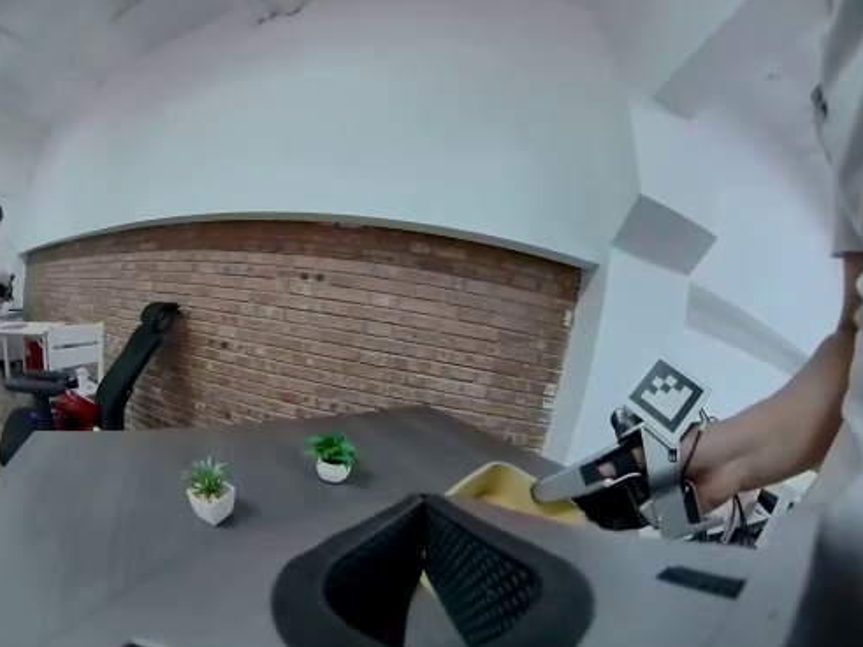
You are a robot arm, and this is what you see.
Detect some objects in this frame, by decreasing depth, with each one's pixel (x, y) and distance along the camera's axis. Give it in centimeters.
1. small potted plant: [334, 456], 44.8 cm
2. small potted plant: [211, 496], 28.5 cm

